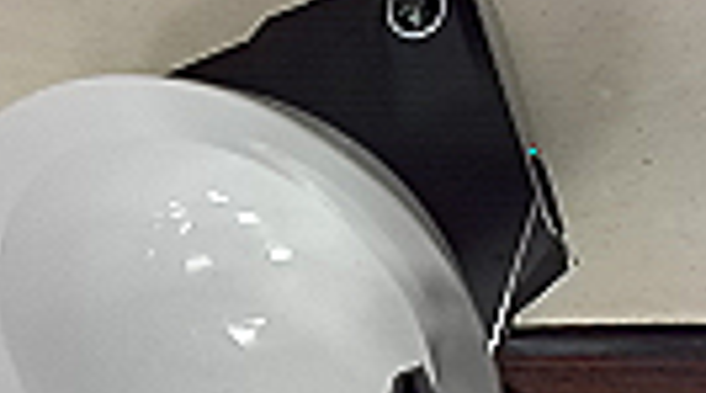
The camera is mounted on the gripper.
Point column 172, row 305 is how far from the camera?
~18.4 centimetres
Point column 23, row 358 is how far from the camera?
~18.1 centimetres
Point column 289, row 342 is how far from the camera?
~18.3 centimetres
Point column 225, row 379 is how far from the camera?
~18.3 centimetres
Point column 331, row 140 is how far from the camera?
~18.7 centimetres
Point column 602, row 209 is how far from the camera?
~65.6 centimetres
Between point column 23, row 358 and point column 172, row 305, how far is it?
~5.5 centimetres
What's the depth of point column 331, row 215 in this frame?
~18.7 centimetres
